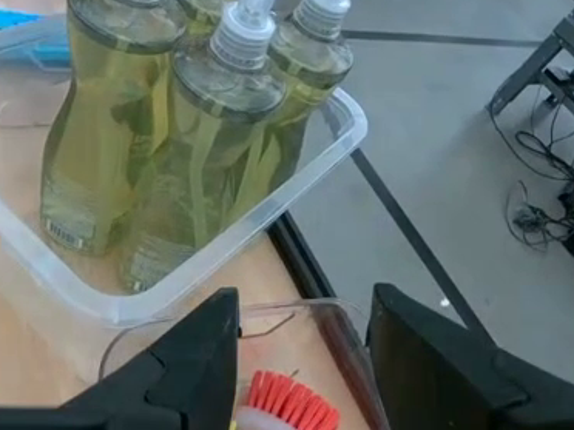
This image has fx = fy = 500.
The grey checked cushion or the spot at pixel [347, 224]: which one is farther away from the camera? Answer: not in this picture
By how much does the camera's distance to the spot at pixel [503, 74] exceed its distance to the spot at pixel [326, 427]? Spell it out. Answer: two thousand seven hundred forty-six millimetres
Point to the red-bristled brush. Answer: [286, 412]
